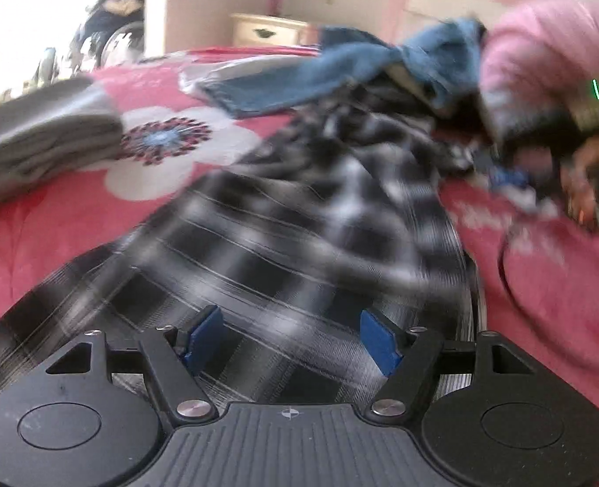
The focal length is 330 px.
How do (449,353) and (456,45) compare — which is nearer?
(449,353)

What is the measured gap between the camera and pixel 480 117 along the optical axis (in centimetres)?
45.2

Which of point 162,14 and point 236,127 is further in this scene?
point 162,14

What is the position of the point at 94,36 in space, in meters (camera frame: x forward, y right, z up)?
(1.310, -1.127, 1.141)

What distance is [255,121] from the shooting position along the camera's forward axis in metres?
0.393

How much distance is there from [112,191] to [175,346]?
22.1 cm

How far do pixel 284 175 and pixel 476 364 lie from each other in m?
0.239

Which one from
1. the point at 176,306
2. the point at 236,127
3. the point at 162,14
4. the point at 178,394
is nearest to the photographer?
the point at 178,394

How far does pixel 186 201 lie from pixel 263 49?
2.464 feet

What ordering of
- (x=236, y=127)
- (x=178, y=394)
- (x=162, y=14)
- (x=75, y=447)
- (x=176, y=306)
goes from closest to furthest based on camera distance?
1. (x=75, y=447)
2. (x=178, y=394)
3. (x=176, y=306)
4. (x=236, y=127)
5. (x=162, y=14)

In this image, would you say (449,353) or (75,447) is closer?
(75,447)

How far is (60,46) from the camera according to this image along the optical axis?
1316mm

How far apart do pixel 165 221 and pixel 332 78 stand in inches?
15.19

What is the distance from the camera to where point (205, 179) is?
26.8 centimetres

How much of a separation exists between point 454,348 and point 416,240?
15.8cm

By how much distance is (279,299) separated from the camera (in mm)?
186

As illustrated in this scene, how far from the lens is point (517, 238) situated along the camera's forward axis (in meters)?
0.274

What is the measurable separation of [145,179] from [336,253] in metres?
0.183

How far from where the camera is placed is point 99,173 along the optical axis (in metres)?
0.276

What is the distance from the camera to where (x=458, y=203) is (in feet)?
0.998

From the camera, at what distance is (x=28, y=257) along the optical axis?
18.6cm

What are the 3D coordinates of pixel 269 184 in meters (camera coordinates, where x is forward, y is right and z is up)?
(0.272, -0.025, 0.048)

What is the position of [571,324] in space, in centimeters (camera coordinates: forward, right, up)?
(19.9, 22.4, -6.7)
